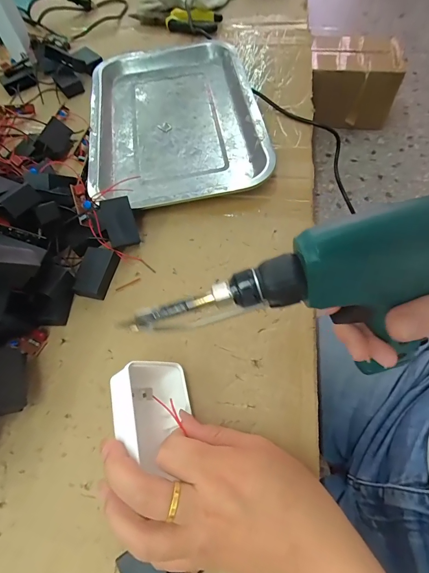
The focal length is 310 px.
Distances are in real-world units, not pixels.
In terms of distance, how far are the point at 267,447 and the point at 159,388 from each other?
9.6 centimetres

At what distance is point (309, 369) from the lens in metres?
0.262

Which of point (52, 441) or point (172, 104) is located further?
point (172, 104)

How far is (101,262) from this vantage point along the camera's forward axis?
0.310 meters

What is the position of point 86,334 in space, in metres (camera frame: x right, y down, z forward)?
(-0.119, 0.044, 0.291)

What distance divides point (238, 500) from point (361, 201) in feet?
4.739

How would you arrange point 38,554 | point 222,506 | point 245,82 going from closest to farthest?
point 222,506
point 38,554
point 245,82

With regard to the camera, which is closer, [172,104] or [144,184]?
[144,184]

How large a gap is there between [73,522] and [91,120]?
0.433m

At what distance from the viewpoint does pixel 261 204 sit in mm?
344

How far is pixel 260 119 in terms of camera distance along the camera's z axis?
0.376 metres

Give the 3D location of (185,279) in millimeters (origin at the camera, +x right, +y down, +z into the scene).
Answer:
(-29, -7, 309)

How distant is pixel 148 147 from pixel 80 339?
251 mm

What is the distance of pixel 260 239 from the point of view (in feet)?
1.060

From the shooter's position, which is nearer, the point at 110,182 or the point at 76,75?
the point at 110,182

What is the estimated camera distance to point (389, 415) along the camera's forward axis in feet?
1.209

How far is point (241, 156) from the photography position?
0.380 m

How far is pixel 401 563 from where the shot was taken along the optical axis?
29.0 cm

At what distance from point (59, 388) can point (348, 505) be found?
32.2cm

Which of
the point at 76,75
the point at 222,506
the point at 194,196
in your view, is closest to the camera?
the point at 222,506

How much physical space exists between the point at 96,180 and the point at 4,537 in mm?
327

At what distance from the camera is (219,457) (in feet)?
0.611

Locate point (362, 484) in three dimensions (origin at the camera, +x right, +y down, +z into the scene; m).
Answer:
(0.156, 0.209, 0.332)
